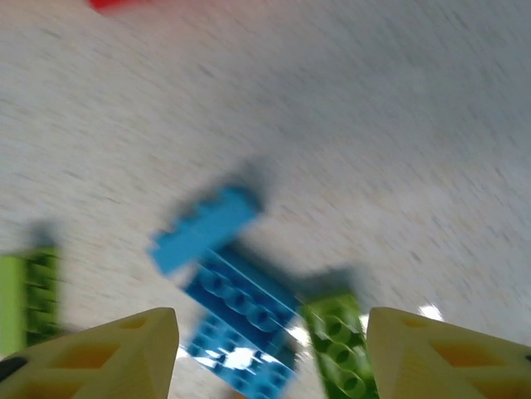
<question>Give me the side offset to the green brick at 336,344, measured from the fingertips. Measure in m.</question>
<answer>Should be 0.037 meters to the right.</answer>
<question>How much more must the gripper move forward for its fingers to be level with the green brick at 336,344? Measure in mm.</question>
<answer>The green brick at 336,344: 57 millimeters.</answer>
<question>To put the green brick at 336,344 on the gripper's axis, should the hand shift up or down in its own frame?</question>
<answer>It's down in the gripper's frame.</answer>
